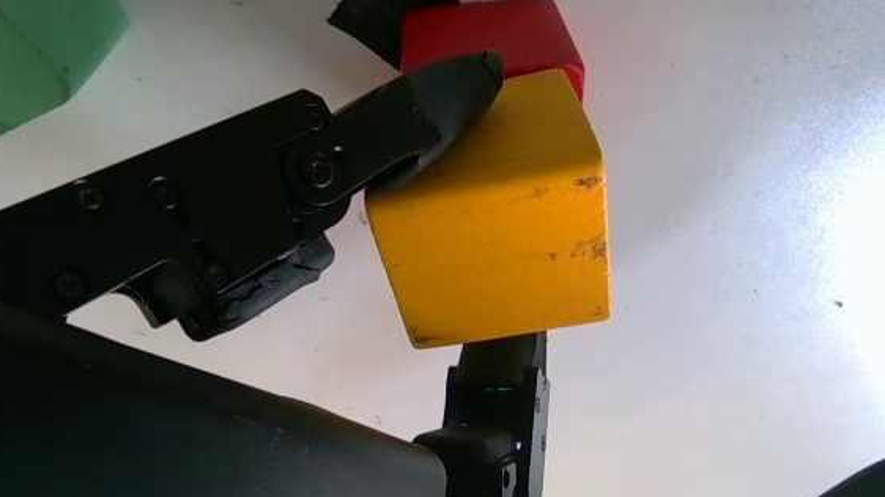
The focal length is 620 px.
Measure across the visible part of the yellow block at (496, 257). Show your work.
Actual size: about 4.2 cm
Opposite edges: (475, 130), (510, 334)
Size in pixels = sqrt((510 - 475)^2 + (334 - 130)^2) = 207 px
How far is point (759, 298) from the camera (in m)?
0.267
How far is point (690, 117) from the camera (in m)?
0.210
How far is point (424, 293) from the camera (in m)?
0.124
